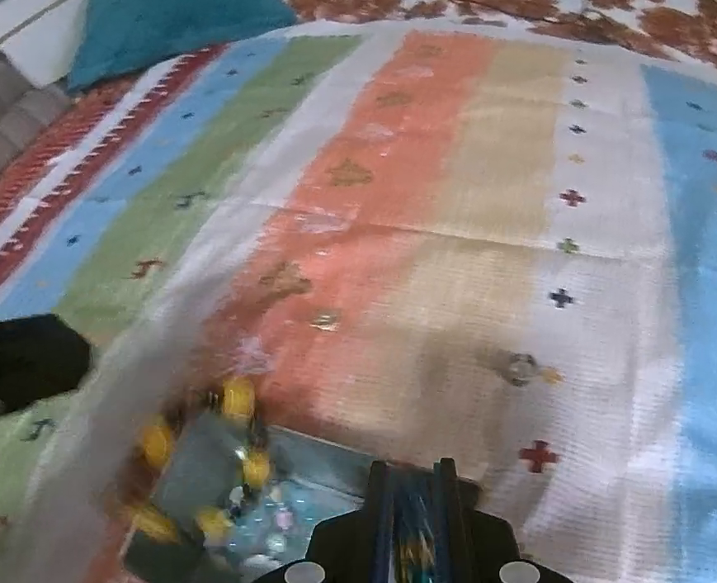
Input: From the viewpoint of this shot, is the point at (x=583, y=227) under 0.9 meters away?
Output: yes
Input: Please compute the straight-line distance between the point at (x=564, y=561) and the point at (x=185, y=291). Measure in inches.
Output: 12.3 inches
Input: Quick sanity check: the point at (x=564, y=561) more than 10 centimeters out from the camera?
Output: yes
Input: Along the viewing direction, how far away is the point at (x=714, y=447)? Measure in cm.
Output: 22.5 centimeters
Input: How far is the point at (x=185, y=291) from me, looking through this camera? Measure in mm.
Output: 372 millimeters
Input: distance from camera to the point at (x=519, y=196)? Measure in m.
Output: 0.389 meters
